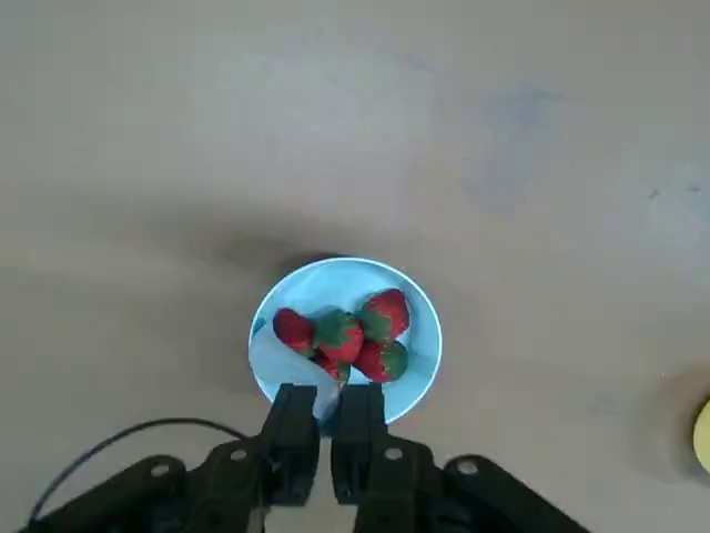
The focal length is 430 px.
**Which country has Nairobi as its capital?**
Kenya

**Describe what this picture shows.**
A black gripper reaches toward a light blue bowl of strawberries on a plain greyish surface, with part of a yellow object at the right edge.

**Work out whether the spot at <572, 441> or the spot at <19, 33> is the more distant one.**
spot at <572, 441>

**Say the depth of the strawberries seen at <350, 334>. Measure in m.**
0.27

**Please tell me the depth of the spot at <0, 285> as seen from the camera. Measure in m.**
0.27

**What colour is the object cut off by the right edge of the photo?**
The object at the right edge is yellow.

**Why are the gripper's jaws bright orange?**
They aren't; they're black.

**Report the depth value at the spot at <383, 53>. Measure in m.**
0.27

